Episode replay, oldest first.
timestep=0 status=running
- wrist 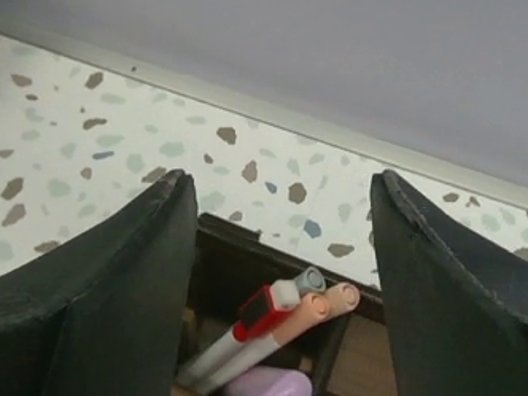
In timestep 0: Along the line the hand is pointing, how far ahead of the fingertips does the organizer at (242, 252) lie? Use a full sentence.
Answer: For the fingertips to be even with the organizer at (242, 252), the arm must advance 59 mm.
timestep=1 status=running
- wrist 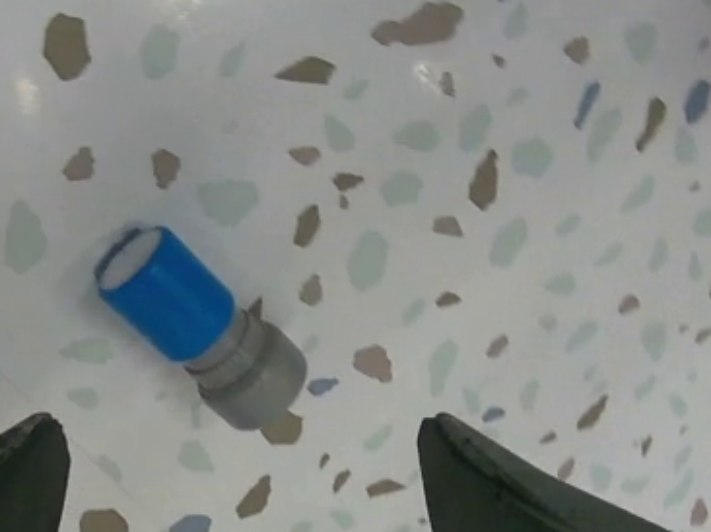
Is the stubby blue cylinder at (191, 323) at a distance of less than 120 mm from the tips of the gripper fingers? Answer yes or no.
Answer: Yes.
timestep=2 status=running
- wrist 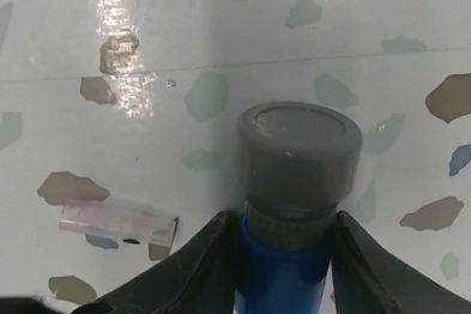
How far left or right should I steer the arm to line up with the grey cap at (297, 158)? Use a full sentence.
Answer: The side-to-side move that centers the gripper on the grey cap at (297, 158) is 4 mm to the right.
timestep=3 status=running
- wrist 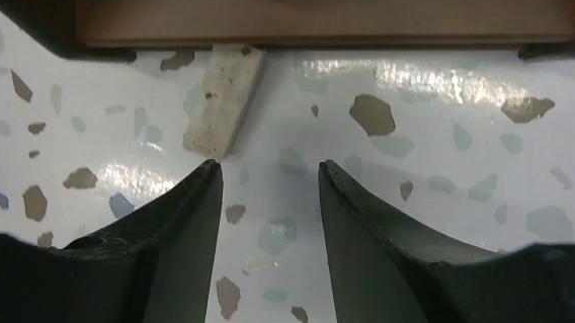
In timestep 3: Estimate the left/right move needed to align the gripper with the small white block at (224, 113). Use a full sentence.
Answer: The off-center distance of the small white block at (224, 113) from the gripper centerline is 19 mm to the left.
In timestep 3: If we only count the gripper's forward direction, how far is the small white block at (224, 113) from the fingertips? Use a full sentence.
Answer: The axial distance from the jaws to the small white block at (224, 113) is 31 mm.
